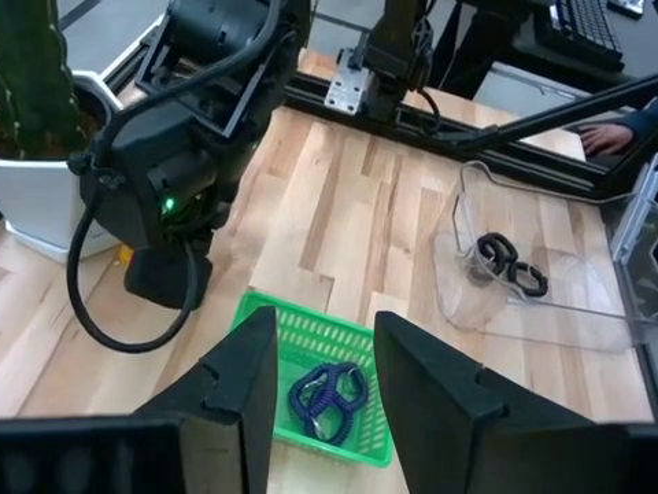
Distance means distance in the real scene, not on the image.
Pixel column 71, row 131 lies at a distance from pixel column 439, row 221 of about 43.7 cm.
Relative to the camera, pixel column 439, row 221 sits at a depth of 59.5 cm.
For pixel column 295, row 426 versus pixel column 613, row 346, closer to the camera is pixel column 295, row 426.
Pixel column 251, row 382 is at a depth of 6.8 cm.
